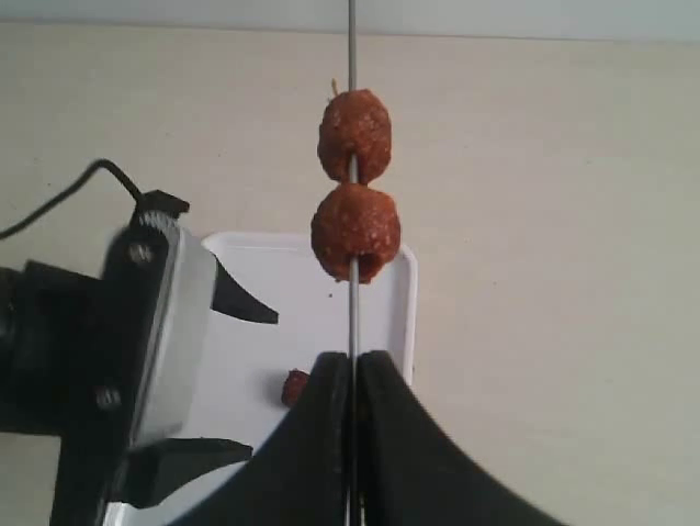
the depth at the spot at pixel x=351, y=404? 0.104 meters
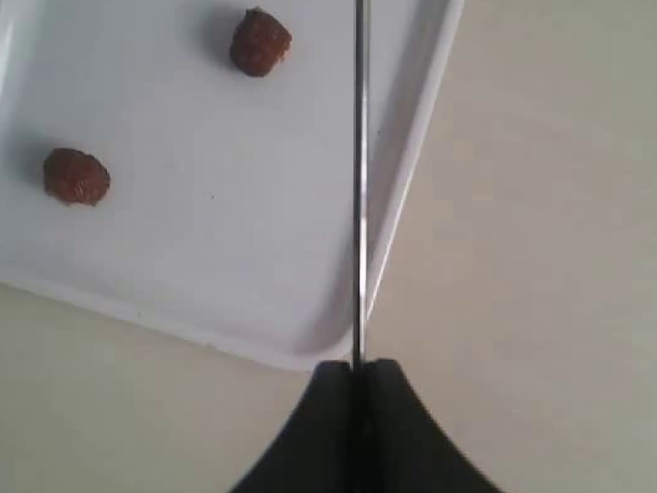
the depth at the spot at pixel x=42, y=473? 0.275 meters
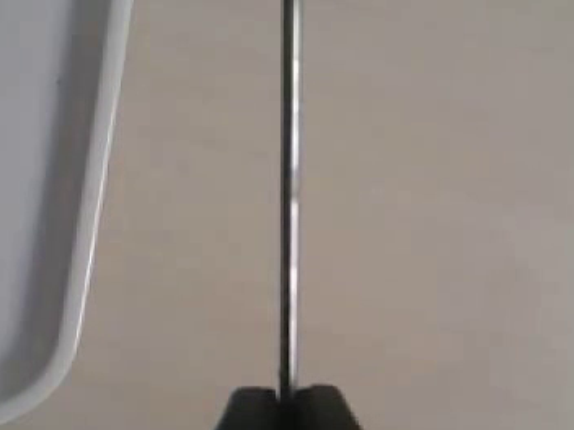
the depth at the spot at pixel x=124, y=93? 0.260 meters
